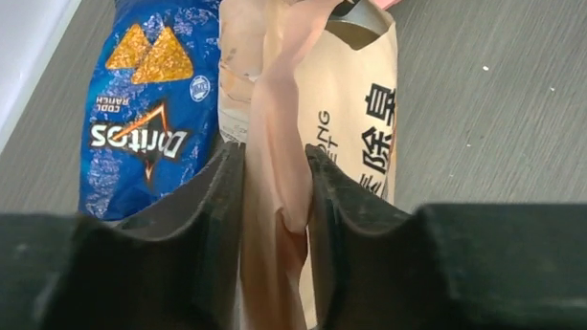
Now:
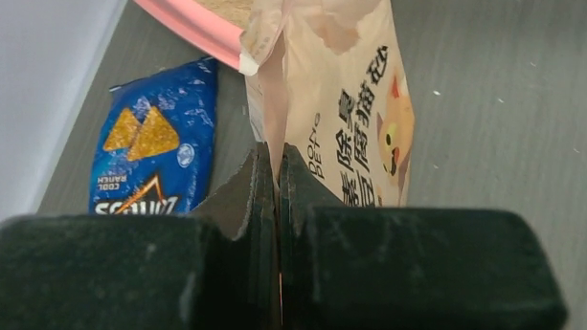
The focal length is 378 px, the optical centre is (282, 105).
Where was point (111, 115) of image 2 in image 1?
[117, 29]
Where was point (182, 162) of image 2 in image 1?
[195, 95]
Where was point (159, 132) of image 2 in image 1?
[171, 57]
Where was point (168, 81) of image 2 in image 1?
[186, 1]
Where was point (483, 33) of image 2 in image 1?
[550, 12]
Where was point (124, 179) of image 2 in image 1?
[125, 102]
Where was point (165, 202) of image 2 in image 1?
[170, 134]
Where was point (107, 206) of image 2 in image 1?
[105, 128]
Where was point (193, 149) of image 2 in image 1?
[210, 83]
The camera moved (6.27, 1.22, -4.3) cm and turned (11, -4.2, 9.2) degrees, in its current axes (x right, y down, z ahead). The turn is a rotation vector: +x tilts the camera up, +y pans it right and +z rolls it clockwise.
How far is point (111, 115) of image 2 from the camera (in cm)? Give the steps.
Same point in image 1: (117, 29)
Lens distortion: small
Corrected for the turn = (117, 29) rotated by (-11, 4.2, -9.2) degrees = (147, 127)
Shift in x = 147 - 111 = 36 px
Pixels from centre = 147 - 282 = -135 px
Depth = (focal length × move right - pixels from centre × move ahead) / shift = (378 × 6.27 - (-135) × (-4.3)) / 36 = (2370.06 - 580.5) / 36 = 1789.56 / 36 = 49.7 cm
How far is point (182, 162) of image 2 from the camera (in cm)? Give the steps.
Same point in image 1: (195, 95)
Lens distortion: small
Corrected for the turn = (195, 95) rotated by (-11, 4.2, -9.2) degrees = (228, 179)
Shift in x = 228 - 182 = 46 px
Pixels from centre = 228 - 282 = -54 px
Depth = (focal length × move right - pixels from centre × move ahead) / shift = (378 × 6.27 - (-54) × (-4.3)) / 46 = (2370.06 - 232.2) / 46 = 2137.86 / 46 = 46.5 cm
